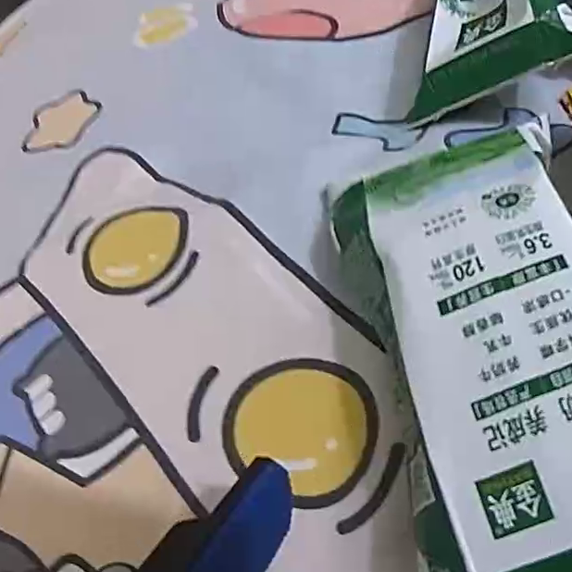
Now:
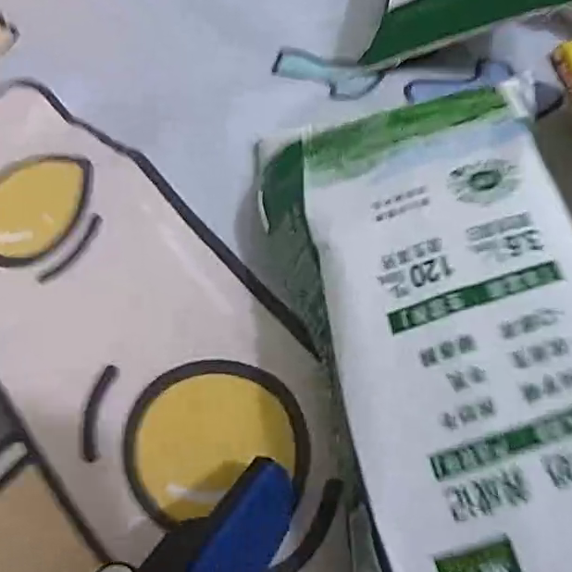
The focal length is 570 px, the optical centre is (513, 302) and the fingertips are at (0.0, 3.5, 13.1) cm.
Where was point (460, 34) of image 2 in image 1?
[487, 89]
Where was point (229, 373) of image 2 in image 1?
[311, 368]
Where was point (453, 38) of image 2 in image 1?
[481, 92]
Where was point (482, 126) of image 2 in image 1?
[506, 160]
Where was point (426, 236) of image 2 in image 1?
[464, 243]
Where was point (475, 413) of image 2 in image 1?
[504, 368]
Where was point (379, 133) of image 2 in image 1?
[424, 172]
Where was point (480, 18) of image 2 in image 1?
[502, 74]
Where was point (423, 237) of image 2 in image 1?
[461, 244]
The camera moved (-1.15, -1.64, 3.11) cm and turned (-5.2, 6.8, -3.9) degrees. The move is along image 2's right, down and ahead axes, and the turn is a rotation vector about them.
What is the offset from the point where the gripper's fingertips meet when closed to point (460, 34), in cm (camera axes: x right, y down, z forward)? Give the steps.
Same point in image 1: (487, 89)
Lens distortion: too large to triangulate
Estimated depth ≈ 17.4 cm
Right of the camera ≈ -1.8 cm
Down from the camera ≈ -8.9 cm
Offset = (right, down, depth) − fingertips = (-1.8, -8.9, 17.4) − (0.0, 3.5, 13.1) = (-1.8, -12.4, 4.3) cm
If I closed now, would that point be between the fingertips? no
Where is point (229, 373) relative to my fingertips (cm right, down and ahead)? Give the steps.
Same point in image 1: (311, 368)
Lens distortion: large, but it mostly cancels out here
Without the rotation = (311, 368) rotated by (5.2, -6.8, 3.9) degrees = (230, 301)
Parallax in y = 301 − 373 = -72 px
Pixels from centre = 301 − 302 = -1 px
Depth = (focal length × move down − pixels from centre × move ahead) / parallax = (570 × (-1.64) − (-1) × 3.11) / (-72) = (-934.8 − (-3.11)) / (-72) = -931.69 / (-72) = 12.9 cm
Right of the camera ≈ -7.1 cm
Down from the camera ≈ 1.8 cm
Offset = (right, down, depth) − fingertips = (-7.1, 1.8, 12.9) − (0.0, 3.5, 13.1) = (-7.1, -1.7, -0.2) cm
If I closed now, would that point be between the fingertips? no
